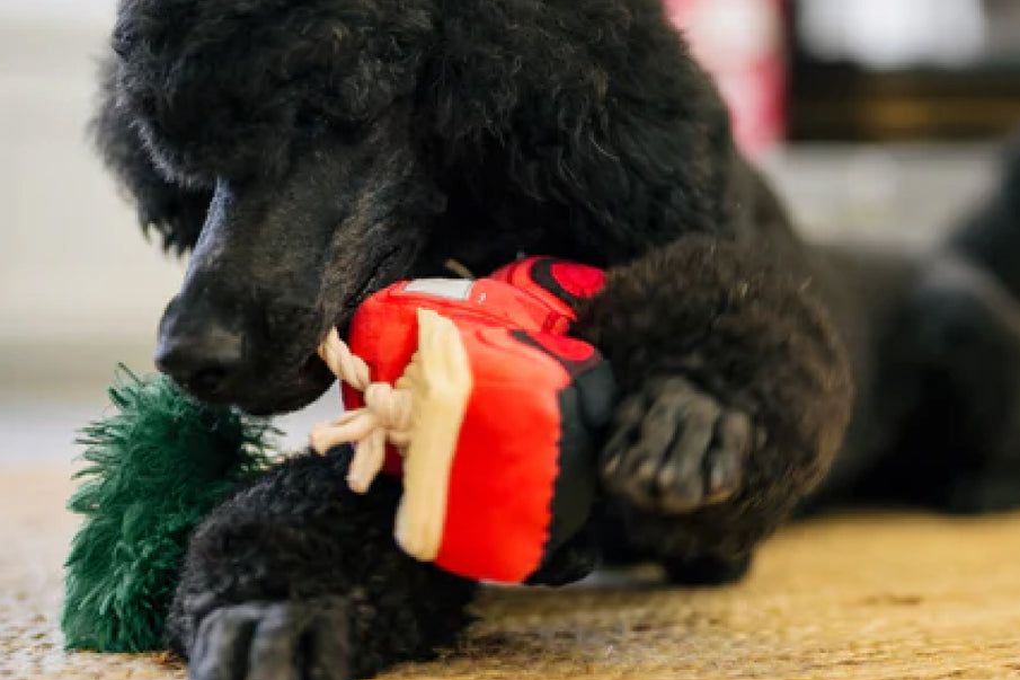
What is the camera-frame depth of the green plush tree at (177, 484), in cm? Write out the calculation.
Edge pixels: (215, 408), (69, 649)
True size across the view: about 16.6 cm
Size in pixels = sqrt((215 - 69)^2 + (649 - 408)^2) = 282 px
Focal length: about 1430 px
Distance from the camera = focal length * true size / size in pixels = 1430 * 16.6 / 282 = 84.2 cm
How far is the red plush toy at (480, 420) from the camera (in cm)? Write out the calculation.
Edge pixels: (519, 259), (519, 585)
True size across the view: about 15.5 cm
Size in pixels = 585 - 259 = 326 px
Distance from the camera = focal length * true size / size in pixels = 1430 * 15.5 / 326 = 68.0 cm
